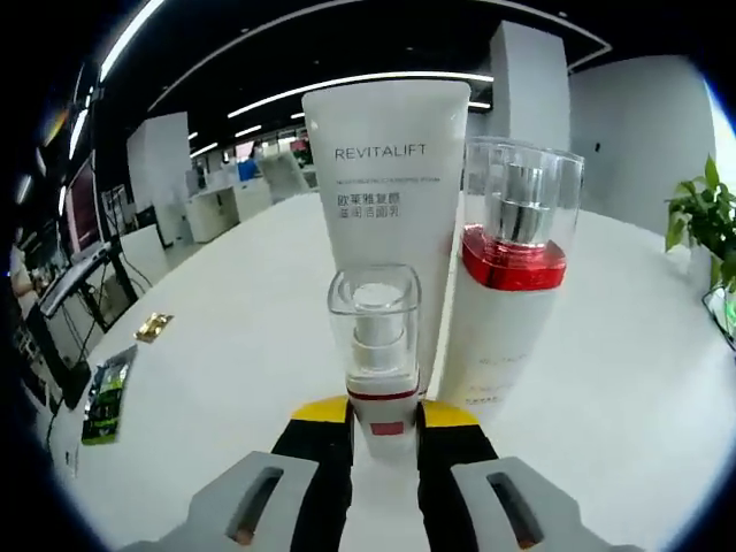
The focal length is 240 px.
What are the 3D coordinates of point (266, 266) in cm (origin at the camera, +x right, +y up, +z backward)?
(-19.4, 3.7, -36.7)

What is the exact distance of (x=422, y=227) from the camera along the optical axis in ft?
0.270

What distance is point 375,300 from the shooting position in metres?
0.078

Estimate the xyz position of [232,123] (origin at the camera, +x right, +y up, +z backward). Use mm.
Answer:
(-3351, 3663, -3672)

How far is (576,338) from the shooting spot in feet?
0.636

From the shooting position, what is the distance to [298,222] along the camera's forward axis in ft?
1.826

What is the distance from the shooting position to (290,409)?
0.160 meters

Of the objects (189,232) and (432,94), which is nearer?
(432,94)

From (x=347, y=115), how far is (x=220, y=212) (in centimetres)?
369.1

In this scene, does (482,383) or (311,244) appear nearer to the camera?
(482,383)

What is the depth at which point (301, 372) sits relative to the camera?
0.630 ft

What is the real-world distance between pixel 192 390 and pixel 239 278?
212 millimetres

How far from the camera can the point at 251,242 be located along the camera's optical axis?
0.479 m

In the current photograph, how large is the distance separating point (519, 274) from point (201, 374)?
0.880 feet

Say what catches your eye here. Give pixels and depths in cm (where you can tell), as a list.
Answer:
- white table (230,345): 21.7 cm
- small white pump bottle (382,345): 7.9 cm
- tall white REVITALIFT tube (385,196): 7.7 cm
- plant (704,219)

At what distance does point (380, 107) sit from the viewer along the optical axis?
63 millimetres

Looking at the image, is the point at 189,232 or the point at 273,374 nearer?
the point at 273,374

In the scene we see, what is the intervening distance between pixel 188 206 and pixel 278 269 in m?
3.411
